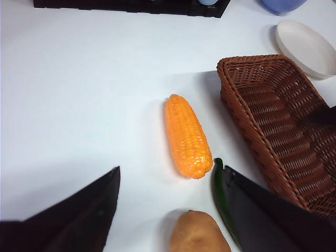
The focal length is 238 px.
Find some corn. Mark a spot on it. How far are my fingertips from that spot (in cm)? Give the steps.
Where the fingertips would meet: at (171, 174), depth ≈ 13.3 cm
Corn: at (186, 137), depth ≈ 31.8 cm
Ahead = object depth − fingertip depth = 31.8 − 13.3 = 18.5 cm
Right of the fingertips ≈ 2.0 cm
Down from the fingertips ≈ -1.2 cm
Total distance = √(ahead² + right² + down²) = √(18.5² + 2.0² + (-1.2)²) = 18.6 cm
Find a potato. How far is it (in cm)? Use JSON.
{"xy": [200, 233], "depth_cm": 24.0}
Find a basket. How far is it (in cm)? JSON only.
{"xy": [279, 137], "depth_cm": 41.4}
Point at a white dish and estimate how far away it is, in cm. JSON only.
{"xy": [307, 46], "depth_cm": 65.6}
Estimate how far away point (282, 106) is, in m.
0.46
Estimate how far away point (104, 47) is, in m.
0.41
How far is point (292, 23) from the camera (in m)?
0.68
